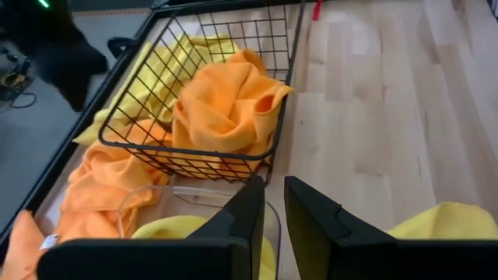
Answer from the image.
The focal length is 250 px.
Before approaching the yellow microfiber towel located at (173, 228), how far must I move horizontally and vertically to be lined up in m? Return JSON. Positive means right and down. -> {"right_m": -0.086, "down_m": 0.107}
